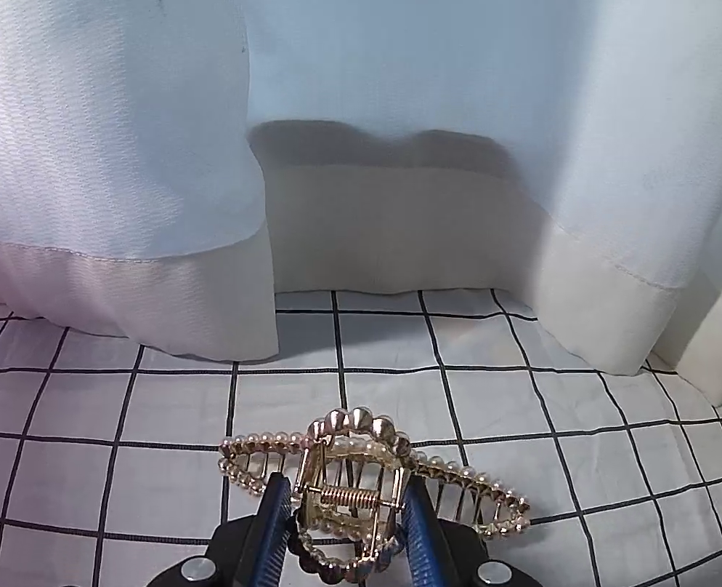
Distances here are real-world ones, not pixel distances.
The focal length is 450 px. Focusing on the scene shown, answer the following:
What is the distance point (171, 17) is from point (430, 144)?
0.444ft

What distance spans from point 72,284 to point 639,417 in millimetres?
278

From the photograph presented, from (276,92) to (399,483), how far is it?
0.529ft

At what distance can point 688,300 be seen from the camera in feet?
0.702

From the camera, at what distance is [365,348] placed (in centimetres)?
20.9

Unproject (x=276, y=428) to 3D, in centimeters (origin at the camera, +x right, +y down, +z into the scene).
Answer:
(-3.4, 5.3, 16.9)

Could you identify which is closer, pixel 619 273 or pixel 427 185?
pixel 619 273

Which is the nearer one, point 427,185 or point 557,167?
point 557,167

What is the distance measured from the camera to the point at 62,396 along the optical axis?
0.164m

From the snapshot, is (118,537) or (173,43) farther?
(118,537)

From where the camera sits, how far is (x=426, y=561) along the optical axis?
0.078 meters

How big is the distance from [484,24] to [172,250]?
0.528ft

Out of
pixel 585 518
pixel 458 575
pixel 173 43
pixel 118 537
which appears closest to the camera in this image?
pixel 458 575

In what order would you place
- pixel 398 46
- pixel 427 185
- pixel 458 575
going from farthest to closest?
pixel 427 185 → pixel 398 46 → pixel 458 575

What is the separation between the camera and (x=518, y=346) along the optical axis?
0.223 metres

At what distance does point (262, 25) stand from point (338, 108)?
5.1 centimetres

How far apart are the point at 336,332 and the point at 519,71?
0.155 metres

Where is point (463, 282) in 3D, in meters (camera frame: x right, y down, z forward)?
(0.058, -0.007, 0.249)

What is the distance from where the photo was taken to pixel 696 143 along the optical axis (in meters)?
0.125

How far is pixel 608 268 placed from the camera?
0.181m

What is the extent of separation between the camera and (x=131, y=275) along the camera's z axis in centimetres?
14.7

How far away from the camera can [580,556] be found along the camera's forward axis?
0.139 m

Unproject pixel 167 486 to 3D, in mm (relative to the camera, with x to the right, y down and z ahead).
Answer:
(-72, 69, 143)
